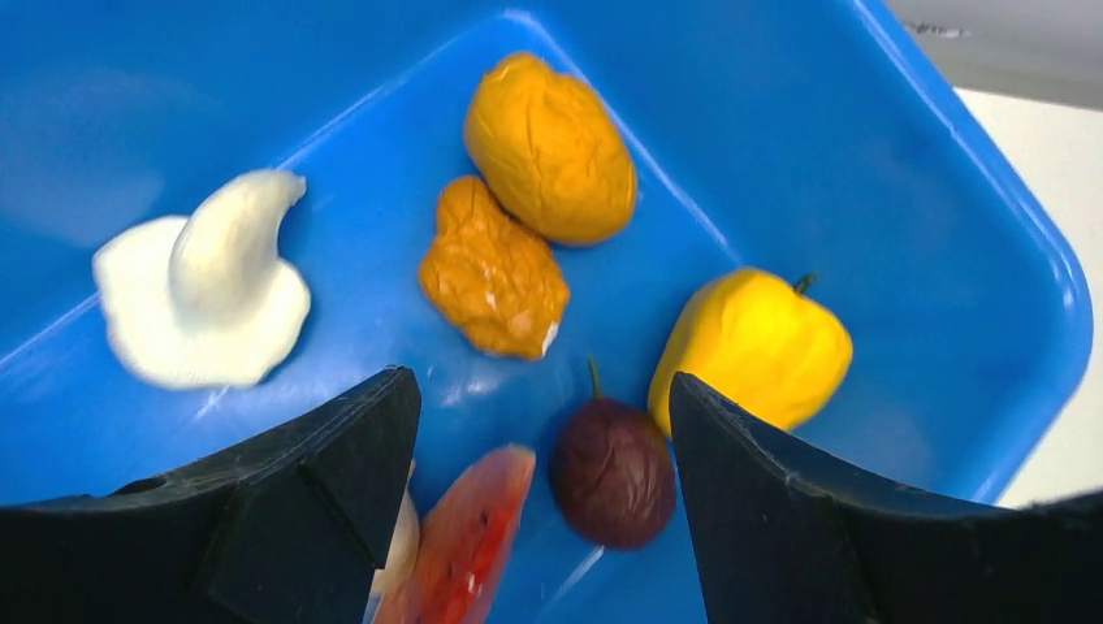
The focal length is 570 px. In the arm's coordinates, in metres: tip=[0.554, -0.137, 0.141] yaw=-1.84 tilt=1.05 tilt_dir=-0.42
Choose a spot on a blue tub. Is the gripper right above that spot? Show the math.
Blue tub: at (821, 163)
Spot straight below the gripper: (487, 389)
Gap right in the image ≈ 0.133 m
Gap up in the image ≈ 0.096 m
Image right, in the arm's axes = (cos(yaw), sin(yaw)) = (cos(-1.84), sin(-1.84)) = (-0.266, -0.964)
Image up, in the arm's axes = (-sin(yaw), cos(yaw)) = (0.964, -0.266)
Move = gap right × image right + gap up × image up = 0.133 × (-0.266, -0.964) + 0.096 × (0.964, -0.266) = (0.057, -0.154) m
Target = tip + move = (0.554, -0.137) + (0.057, -0.154) = (0.611, -0.291) m
Distance to move = √(0.057² + (-0.154)²) = 0.164 m
Lined up (within 0.02 m)? 0.164 ≥ 0.02, so no
